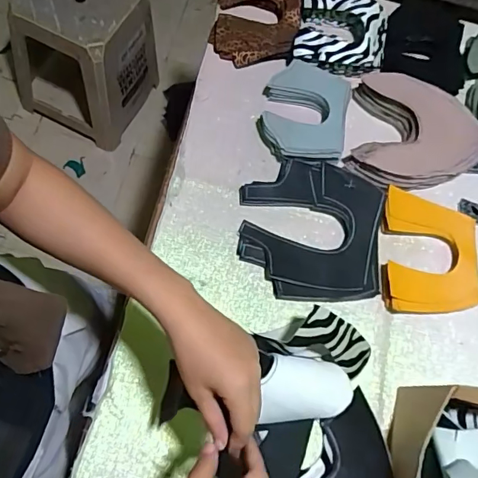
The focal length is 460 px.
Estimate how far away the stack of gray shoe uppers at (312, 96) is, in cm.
68.4
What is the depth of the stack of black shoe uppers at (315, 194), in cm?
61.9
